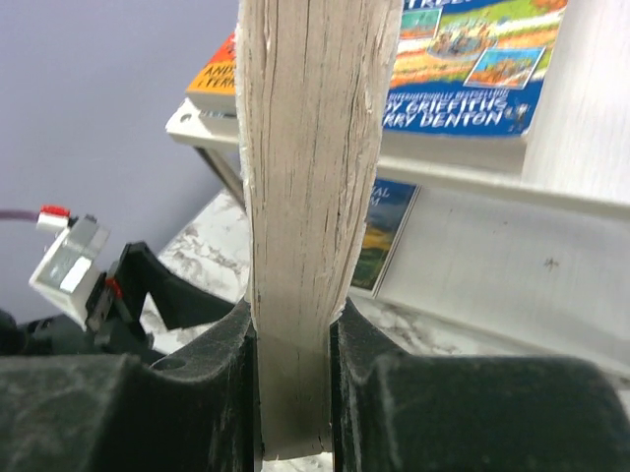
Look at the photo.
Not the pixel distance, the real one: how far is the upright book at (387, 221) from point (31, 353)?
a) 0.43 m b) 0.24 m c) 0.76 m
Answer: a
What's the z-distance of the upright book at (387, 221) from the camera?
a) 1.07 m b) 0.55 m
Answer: b
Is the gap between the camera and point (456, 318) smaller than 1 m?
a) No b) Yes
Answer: b
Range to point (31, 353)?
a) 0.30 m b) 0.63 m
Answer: a
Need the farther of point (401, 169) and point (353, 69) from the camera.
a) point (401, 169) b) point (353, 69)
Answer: a
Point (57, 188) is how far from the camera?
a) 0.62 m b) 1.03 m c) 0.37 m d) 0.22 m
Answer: a
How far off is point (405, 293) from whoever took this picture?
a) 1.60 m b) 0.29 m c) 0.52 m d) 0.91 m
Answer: c
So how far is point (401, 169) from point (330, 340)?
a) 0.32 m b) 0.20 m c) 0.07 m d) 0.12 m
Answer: b
